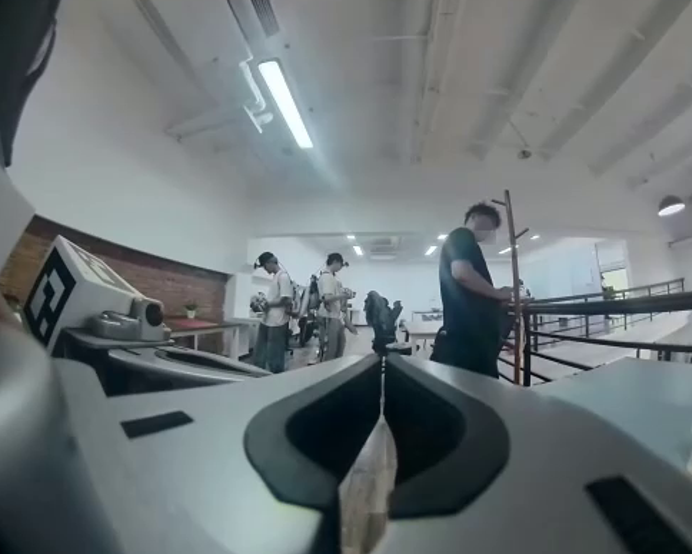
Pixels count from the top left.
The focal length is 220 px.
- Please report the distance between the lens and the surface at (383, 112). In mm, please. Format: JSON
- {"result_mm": 2341}
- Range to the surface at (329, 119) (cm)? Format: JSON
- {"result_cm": 252.6}
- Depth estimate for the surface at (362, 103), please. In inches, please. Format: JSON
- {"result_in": 87.8}
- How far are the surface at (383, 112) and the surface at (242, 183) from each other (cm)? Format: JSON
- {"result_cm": 262.8}
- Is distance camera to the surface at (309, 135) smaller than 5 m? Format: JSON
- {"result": true}
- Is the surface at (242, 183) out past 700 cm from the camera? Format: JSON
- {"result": false}
